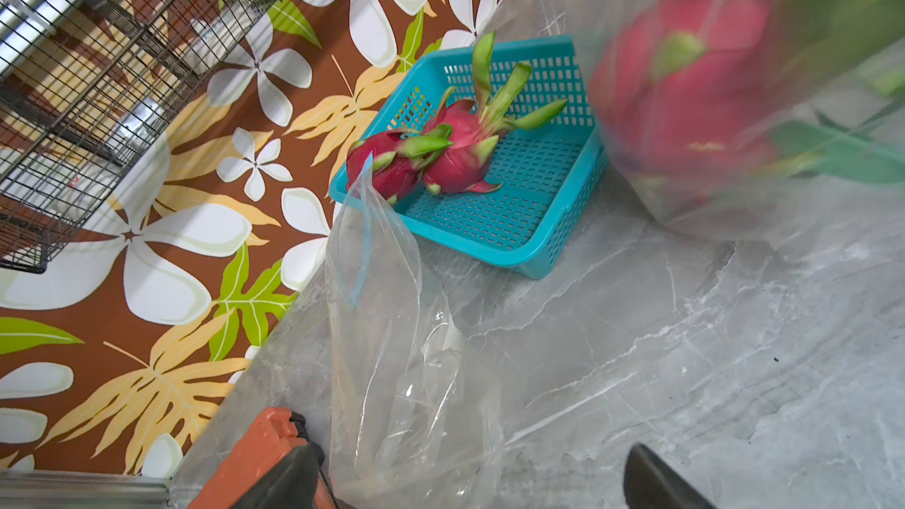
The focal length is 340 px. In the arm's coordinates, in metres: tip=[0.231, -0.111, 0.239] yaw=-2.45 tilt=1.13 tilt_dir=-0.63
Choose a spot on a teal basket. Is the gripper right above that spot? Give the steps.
Teal basket: at (508, 210)
Where the gripper would land: (606, 503)
Gap right in the image ~ -0.051 m
Gap up in the image ~ 0.303 m
Image right, in the arm's axes = (cos(yaw), sin(yaw)) = (cos(-2.45), sin(-2.45)) = (-0.770, -0.638)
Image up, in the arm's axes = (-sin(yaw), cos(yaw)) = (0.638, -0.770)
Move = gap right * image right + gap up * image up = -0.051 * (-0.770, -0.638) + 0.303 * (0.638, -0.770) = (0.233, -0.201) m
New position = tip + move = (0.231, -0.111) + (0.233, -0.201) = (0.464, -0.312) m
Distance to move = sqrt(0.233**2 + (-0.201)**2) = 0.308 m
Lined up (within 0.02 m)? 0.308 >= 0.02, so no
